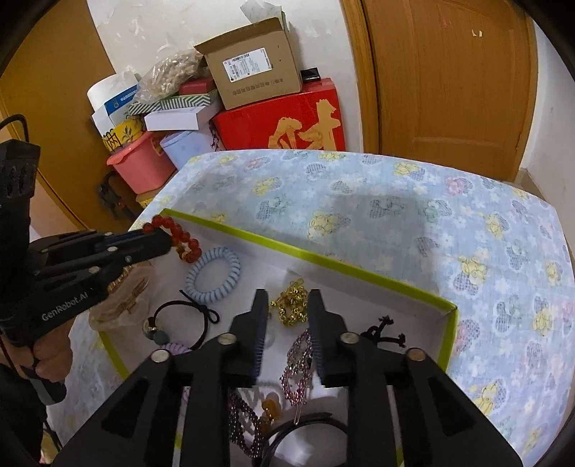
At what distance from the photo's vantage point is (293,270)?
6.36 inches

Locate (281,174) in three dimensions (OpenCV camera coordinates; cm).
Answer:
(-0.5, -7.8, 25.3)

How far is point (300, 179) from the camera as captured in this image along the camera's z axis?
237mm

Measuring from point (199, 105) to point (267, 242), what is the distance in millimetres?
599

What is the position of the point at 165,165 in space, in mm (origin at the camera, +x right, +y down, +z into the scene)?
(-451, -282, 706)

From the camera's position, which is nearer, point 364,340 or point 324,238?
point 364,340

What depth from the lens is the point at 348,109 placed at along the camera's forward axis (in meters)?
0.697

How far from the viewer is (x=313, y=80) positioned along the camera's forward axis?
599 millimetres

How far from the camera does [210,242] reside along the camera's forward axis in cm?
20.8

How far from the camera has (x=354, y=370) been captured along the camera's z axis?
62 mm

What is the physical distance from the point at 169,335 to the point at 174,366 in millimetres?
120

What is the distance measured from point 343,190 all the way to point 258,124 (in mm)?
536

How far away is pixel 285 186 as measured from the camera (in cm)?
23.5

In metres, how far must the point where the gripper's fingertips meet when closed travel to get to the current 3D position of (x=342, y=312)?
0.040

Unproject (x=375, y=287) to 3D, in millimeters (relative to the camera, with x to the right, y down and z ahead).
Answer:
(53, 28, 122)

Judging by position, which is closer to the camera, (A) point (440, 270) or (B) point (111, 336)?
(A) point (440, 270)

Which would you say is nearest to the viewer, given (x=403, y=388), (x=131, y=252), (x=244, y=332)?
(x=403, y=388)

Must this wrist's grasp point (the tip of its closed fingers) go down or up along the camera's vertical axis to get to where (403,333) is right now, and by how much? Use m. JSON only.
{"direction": "down", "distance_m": 0.022}

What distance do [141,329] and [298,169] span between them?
24.5 cm

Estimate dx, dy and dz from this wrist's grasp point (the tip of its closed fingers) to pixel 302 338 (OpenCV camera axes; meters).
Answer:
(0.010, 0.026, 0.004)

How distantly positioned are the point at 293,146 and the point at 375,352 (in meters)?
0.713

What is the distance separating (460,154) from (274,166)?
932 mm

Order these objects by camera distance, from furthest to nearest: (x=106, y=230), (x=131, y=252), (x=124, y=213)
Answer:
(x=124, y=213)
(x=106, y=230)
(x=131, y=252)

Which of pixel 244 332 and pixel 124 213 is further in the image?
pixel 124 213

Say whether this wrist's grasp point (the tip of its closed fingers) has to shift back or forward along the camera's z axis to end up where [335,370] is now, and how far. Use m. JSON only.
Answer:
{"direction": "back", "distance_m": 0.065}

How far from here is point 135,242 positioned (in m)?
0.128

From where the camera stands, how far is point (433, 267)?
0.140 metres
